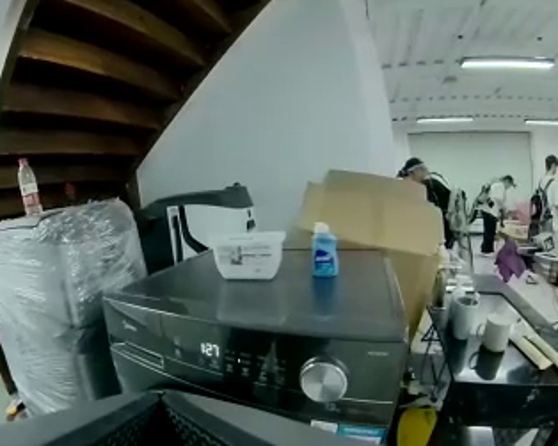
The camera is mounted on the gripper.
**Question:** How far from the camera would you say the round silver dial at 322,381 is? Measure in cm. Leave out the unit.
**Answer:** 33.7

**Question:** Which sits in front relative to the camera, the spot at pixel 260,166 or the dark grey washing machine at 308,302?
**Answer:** dark grey washing machine at 308,302

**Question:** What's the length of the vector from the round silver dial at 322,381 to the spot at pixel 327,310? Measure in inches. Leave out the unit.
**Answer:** 4.8

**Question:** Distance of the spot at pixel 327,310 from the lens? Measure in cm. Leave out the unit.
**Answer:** 43.8

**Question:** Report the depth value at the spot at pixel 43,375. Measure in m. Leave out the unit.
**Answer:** 0.631

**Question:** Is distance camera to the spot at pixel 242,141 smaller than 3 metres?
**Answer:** Yes

